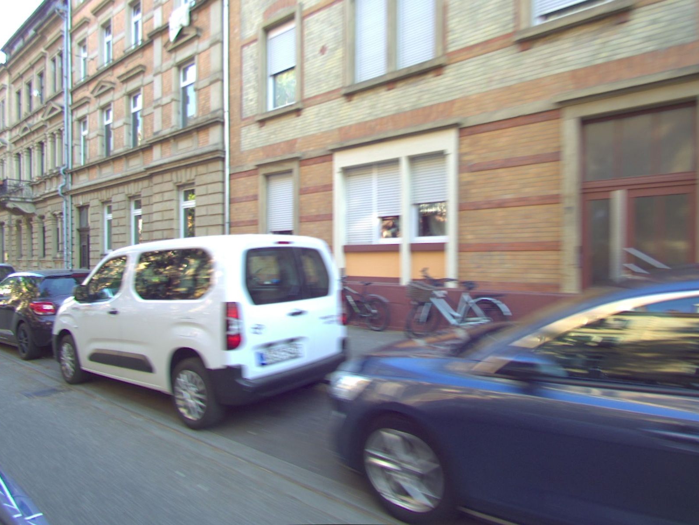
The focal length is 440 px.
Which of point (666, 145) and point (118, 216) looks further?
point (118, 216)

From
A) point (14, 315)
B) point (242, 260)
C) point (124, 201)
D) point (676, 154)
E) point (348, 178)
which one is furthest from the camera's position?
point (124, 201)

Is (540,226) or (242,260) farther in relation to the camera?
(540,226)

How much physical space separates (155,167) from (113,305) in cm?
1073

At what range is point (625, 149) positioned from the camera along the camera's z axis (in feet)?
21.4

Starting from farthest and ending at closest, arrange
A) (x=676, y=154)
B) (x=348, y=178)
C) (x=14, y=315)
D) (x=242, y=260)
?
(x=348, y=178), (x=14, y=315), (x=676, y=154), (x=242, y=260)

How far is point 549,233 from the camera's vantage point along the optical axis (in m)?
7.03

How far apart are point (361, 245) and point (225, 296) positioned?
5878 millimetres

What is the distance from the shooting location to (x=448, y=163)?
8054 mm

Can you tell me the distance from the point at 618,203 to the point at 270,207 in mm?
7800

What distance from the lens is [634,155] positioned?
650 centimetres

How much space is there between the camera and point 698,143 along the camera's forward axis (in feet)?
19.7

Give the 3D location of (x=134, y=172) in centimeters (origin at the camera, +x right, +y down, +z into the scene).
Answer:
(-773, -316, 1559)

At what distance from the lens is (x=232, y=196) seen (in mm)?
12179

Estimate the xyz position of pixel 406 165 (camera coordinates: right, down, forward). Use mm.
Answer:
(1122, -1865, 8669)

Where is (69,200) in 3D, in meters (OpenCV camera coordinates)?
(-12.65, -2.72, 19.50)

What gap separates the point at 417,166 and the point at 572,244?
3249 mm

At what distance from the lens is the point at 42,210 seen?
22.1 m

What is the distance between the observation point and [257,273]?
13.1 ft

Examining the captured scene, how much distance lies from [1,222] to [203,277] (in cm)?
3005

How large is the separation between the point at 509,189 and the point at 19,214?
26.4m

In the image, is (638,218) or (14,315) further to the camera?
(14,315)

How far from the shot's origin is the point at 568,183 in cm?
684
